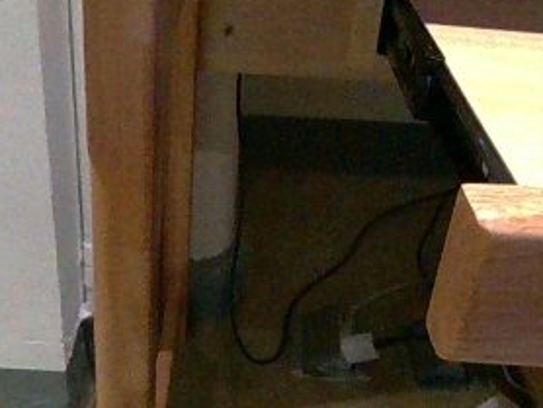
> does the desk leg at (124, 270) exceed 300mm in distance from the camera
yep
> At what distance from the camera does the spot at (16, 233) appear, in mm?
It's roughly 779mm from the lens.
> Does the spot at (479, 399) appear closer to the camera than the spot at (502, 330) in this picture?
nope
